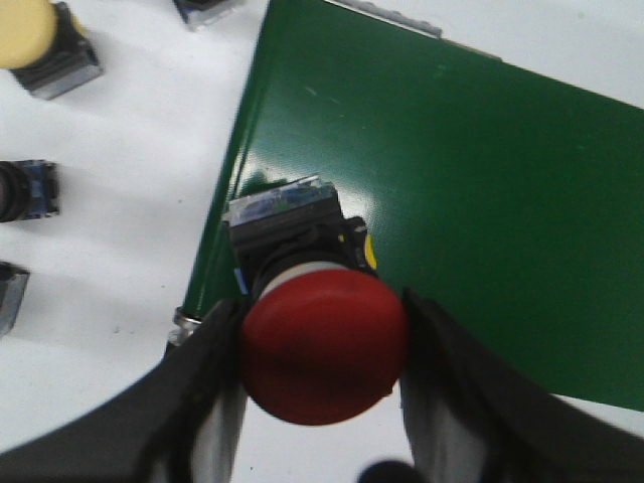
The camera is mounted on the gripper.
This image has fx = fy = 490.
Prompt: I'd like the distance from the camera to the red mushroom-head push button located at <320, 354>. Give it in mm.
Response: 107

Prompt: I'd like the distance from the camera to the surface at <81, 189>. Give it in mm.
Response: 273

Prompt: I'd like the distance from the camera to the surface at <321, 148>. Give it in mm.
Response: 222

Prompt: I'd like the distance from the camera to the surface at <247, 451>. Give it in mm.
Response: 298

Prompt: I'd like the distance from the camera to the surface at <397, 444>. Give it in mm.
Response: 313

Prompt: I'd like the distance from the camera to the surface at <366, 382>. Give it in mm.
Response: 111

